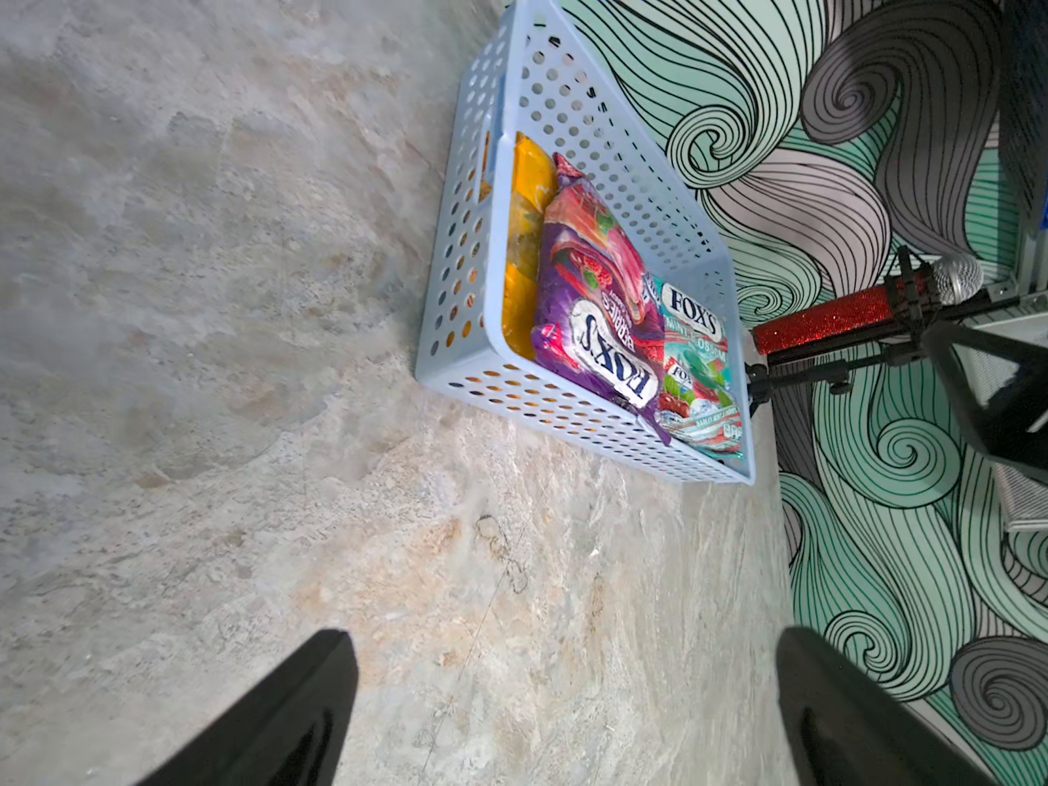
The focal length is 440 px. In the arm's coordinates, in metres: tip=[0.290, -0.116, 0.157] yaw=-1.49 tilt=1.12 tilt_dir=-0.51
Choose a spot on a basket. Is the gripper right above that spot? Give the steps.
Basket: pixel (539, 88)
Spot straight below the gripper: (295, 615)
Gap right in the picture ≈ 0.090 m
Gap up in the picture ≈ 0.360 m
Picture right, in the arm's axes = (cos(yaw), sin(yaw)) = (cos(-1.49), sin(-1.49)) = (0.081, -0.997)
Picture up, in the arm's axes = (-sin(yaw), cos(yaw)) = (0.997, 0.081)
Move = gap right × picture right + gap up × picture up = 0.090 × (0.081, -0.997) + 0.360 × (0.997, 0.081) = (0.366, -0.061) m
New position = tip + move = (0.290, -0.116) + (0.366, -0.061) = (0.656, -0.177) m
Distance to move = √(0.366² + (-0.061)²) = 0.371 m
Lined up (within 0.02 m)? 0.371 ≥ 0.02, so no
